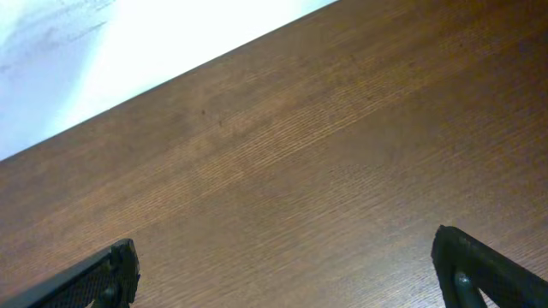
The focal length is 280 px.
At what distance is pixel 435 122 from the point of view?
1.017ft

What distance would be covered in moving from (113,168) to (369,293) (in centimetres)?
31.3

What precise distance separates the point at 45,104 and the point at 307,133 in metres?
0.299

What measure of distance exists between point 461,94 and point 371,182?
0.147 metres

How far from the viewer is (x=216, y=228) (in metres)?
0.303

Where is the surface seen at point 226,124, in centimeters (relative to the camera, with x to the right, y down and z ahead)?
(-5.2, -3.3, 32.4)

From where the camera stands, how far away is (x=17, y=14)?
0.276 meters

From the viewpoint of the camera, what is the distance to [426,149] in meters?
0.305

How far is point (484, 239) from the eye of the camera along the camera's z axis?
28.5 centimetres

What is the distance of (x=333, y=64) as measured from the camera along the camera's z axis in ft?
1.083

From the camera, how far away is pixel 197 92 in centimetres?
33.3

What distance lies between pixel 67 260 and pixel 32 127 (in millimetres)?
157

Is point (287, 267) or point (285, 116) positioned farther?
point (285, 116)

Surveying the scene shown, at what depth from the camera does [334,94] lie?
32.3cm

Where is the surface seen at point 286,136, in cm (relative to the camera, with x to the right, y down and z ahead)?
(1.7, -1.9, 31.7)

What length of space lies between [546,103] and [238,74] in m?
0.349

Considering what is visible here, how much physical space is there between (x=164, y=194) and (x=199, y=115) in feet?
0.324

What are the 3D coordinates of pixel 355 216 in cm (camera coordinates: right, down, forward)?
(9.0, 6.8, 29.7)

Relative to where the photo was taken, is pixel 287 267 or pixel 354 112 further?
pixel 354 112

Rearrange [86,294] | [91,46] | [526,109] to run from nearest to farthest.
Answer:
[86,294] < [91,46] < [526,109]

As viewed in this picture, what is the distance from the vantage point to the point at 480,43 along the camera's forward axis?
12.77 inches

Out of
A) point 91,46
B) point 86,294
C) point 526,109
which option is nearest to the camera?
point 86,294

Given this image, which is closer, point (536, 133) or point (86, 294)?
point (86, 294)
